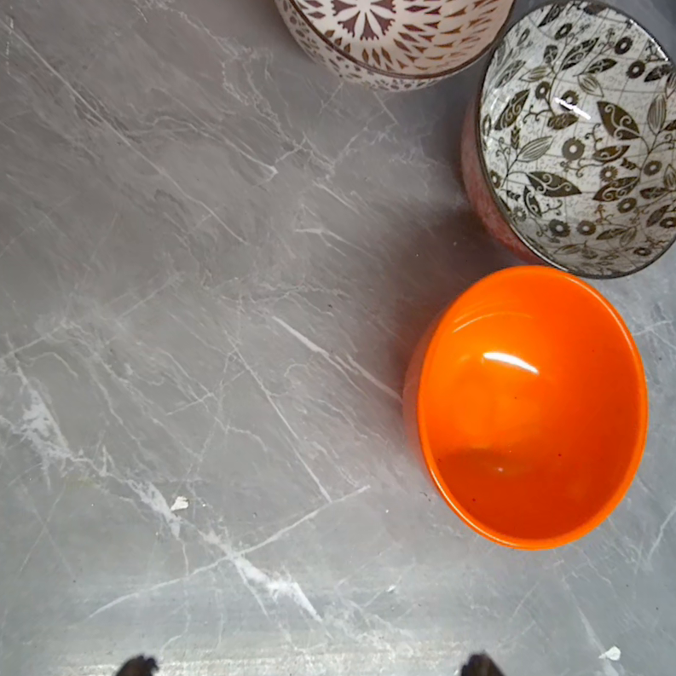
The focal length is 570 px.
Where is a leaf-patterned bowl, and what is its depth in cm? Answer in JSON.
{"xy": [577, 136], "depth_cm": 30.2}
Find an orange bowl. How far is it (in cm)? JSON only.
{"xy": [526, 385], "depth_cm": 28.0}
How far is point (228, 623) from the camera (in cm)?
26.1
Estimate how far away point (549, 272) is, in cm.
24.5
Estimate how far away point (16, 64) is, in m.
0.248
